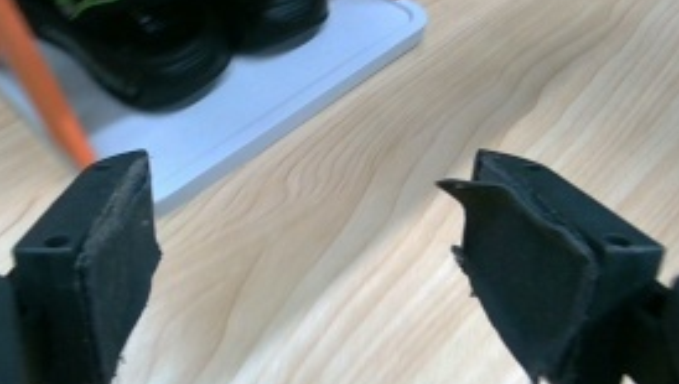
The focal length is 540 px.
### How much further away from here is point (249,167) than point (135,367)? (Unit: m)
By about 0.074 m.

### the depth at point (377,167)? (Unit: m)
0.290 m from the camera.

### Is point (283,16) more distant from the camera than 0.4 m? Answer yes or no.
No.

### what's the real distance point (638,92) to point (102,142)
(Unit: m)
About 0.325 m, straight-line.

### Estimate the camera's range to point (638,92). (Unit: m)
The camera is 0.363 m from point (638,92).

